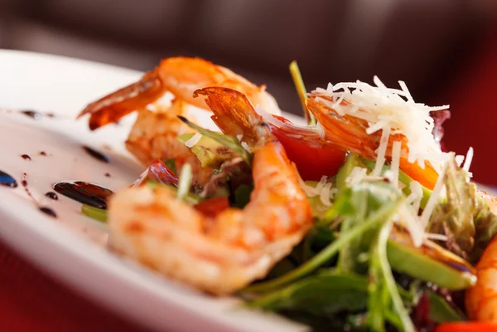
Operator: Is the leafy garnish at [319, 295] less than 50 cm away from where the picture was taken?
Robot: yep
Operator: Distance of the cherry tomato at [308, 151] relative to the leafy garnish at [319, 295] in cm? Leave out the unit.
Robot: 6.3
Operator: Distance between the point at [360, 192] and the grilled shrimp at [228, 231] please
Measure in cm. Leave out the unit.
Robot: 4.5
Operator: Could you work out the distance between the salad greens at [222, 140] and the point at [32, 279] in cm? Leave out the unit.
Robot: 7.1
